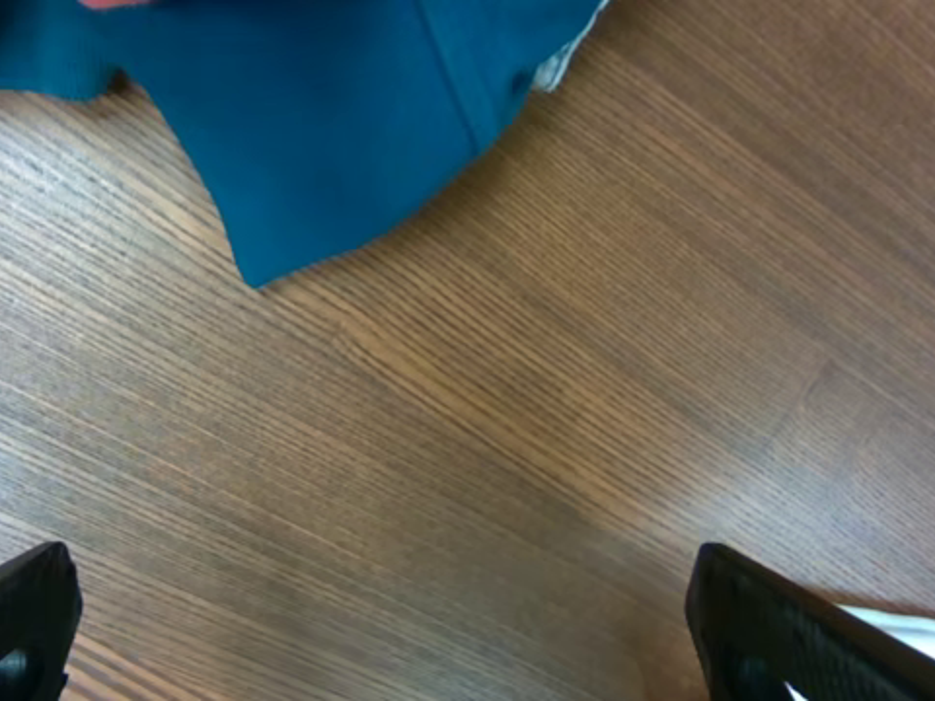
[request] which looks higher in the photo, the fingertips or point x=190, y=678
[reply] In the photo, the fingertips appear higher than point x=190, y=678.
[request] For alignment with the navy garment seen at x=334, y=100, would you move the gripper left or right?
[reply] For the navy garment seen at x=334, y=100, it's left.
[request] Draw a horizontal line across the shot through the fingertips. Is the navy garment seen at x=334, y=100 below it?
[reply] No.
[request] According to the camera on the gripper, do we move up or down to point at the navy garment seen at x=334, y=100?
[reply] Up, in the image.
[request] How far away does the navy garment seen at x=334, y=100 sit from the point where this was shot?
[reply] 14.2 cm or so.
